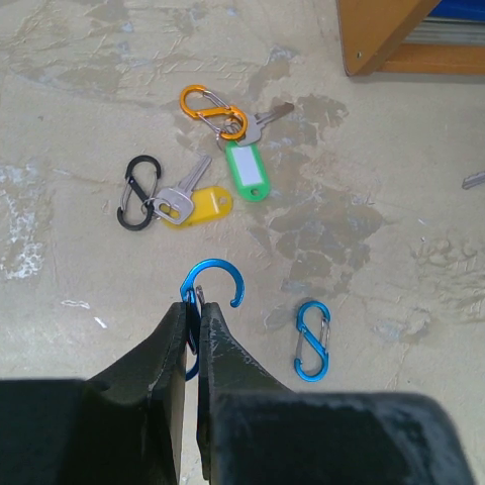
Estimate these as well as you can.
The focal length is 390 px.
If this photo were turned upside down, would the blue clip at pixel x=319, y=346 show up to the right or left of the green-tagged key at pixel x=246, y=162?
Answer:
left
In a 1x2 grid whose cells are indexed by decreasing x, which cell contains the blue clip at pixel x=319, y=346, column 1 or column 0?
Answer:
column 0
An arrow drawn on the photo from the green-tagged key at pixel x=246, y=162 to the black clip at pixel x=130, y=184 points which way horizontally, right or left?
Answer:
left
For a person standing opposite the camera and facing it, which side of the yellow-tagged key at pixel x=211, y=201 is the black clip at pixel x=130, y=184 on from their point of view, left or right?
Answer:
right
